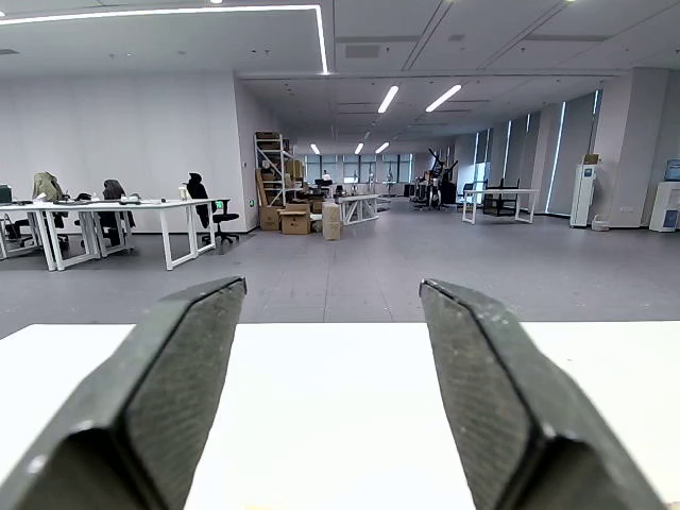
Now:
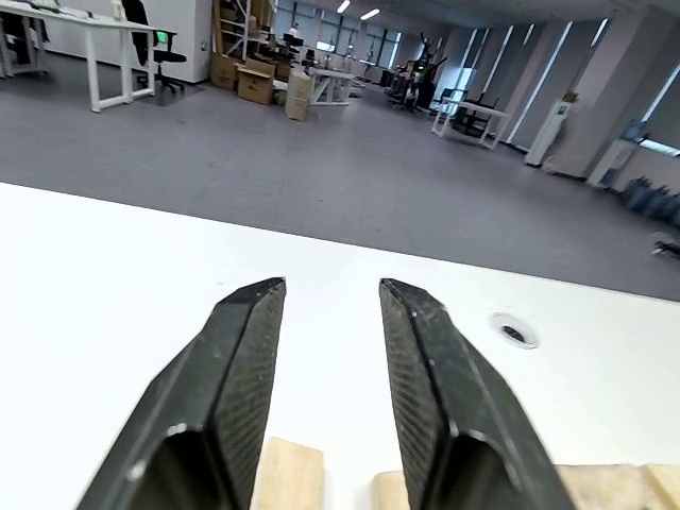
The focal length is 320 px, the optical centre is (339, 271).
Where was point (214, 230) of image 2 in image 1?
hidden
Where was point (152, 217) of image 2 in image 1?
hidden
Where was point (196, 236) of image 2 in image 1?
hidden
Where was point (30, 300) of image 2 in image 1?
[55, 408]
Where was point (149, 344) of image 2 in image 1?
hidden
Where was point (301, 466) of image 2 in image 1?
out of view
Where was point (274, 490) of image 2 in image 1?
out of view
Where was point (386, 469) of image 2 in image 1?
out of view
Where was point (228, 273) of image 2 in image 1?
hidden
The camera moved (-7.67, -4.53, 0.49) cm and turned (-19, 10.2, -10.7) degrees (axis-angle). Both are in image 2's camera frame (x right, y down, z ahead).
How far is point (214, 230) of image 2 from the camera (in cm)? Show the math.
Match in image 1: hidden, so can't triangulate
Depth by eye ≈ 39.0 cm
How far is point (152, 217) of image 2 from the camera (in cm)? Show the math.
Match in image 1: hidden, so can't triangulate
Depth by eye ≈ 38.4 cm
